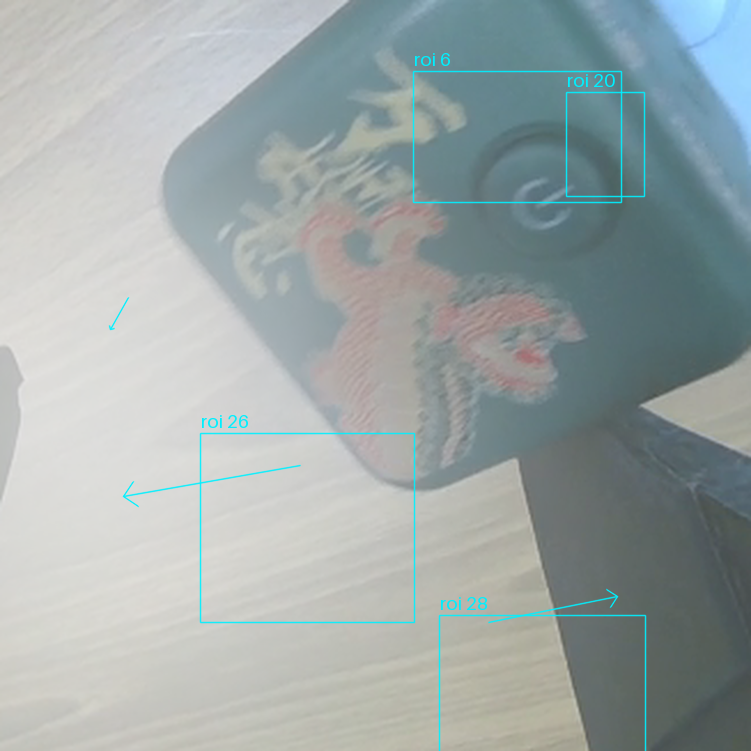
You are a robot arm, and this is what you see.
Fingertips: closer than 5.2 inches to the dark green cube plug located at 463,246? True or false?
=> true
